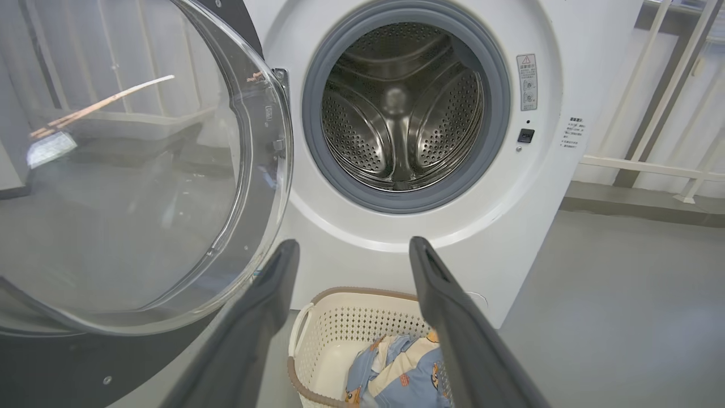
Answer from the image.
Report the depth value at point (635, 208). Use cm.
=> About 125cm from the camera.
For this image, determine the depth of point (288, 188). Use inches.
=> 13in.
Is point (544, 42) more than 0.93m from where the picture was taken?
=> Nope
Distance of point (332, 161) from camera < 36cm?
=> Nope
